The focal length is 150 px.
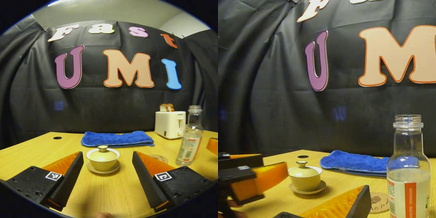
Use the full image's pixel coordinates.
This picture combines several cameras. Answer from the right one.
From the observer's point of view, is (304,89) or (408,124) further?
(304,89)

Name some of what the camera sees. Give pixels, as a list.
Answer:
- clear water bottle (408, 175)

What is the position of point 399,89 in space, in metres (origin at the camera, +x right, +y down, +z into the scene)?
(0.286, -0.091, 0.555)

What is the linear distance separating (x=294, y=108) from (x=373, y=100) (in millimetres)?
452

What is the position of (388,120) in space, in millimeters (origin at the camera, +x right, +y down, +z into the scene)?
(256, 54, 586)

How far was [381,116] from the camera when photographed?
1.978ft

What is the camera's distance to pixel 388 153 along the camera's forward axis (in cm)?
59.3

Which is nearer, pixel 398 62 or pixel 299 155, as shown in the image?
pixel 398 62

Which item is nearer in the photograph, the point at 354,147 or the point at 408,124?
the point at 408,124

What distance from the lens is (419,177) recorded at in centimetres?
14.3

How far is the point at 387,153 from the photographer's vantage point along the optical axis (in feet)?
1.955

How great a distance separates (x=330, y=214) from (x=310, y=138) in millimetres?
769

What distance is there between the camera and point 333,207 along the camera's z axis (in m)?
0.097

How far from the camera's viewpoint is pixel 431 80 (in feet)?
1.570

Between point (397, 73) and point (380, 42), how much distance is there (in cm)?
19.4

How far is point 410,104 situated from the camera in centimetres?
53.1

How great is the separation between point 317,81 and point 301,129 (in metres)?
0.301

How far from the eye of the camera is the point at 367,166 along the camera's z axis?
1.423ft
